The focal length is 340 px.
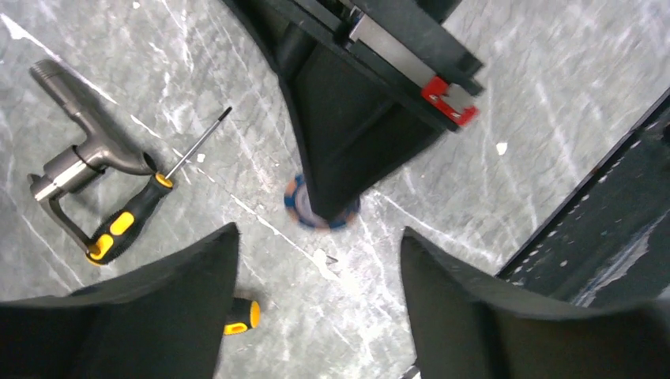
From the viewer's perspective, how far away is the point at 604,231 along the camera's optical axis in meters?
0.29

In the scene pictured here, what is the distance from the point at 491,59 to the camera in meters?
0.27

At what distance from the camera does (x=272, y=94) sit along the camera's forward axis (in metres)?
0.27

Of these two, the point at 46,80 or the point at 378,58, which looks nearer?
the point at 378,58

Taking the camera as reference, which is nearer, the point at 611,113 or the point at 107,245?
the point at 107,245

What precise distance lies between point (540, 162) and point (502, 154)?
0.03 meters

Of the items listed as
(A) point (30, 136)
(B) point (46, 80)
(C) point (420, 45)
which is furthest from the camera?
(A) point (30, 136)

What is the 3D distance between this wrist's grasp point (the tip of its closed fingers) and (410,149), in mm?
52

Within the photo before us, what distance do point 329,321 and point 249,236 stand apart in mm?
102

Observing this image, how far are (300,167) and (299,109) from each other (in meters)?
0.14

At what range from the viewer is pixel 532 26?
266 millimetres

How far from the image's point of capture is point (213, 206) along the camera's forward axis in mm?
278

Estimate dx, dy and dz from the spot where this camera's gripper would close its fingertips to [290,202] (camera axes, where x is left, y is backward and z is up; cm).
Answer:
(2.9, -12.7, 0.9)

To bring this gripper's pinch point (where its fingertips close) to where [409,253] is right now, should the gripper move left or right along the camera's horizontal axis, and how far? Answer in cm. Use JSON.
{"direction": "right", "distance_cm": 3.5}

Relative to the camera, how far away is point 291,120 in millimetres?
139

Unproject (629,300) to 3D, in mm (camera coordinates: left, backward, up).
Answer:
(-261, -298, -96)

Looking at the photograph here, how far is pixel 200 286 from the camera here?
0.10 m

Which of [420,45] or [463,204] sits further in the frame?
[463,204]

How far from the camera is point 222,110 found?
26.7 cm

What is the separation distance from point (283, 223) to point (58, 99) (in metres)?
0.19

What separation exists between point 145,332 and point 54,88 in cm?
25.7

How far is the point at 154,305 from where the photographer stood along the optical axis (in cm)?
7.8

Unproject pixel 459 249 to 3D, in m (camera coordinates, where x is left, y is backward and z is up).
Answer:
(-0.107, -0.291, -0.050)

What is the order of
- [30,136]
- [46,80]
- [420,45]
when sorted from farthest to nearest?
[30,136] → [46,80] → [420,45]

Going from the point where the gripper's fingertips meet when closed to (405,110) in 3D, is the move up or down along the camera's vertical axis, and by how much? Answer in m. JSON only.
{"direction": "up", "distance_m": 0.048}

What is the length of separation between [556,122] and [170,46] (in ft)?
1.03

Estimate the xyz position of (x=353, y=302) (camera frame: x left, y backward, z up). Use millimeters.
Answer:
(-17, -294, -96)
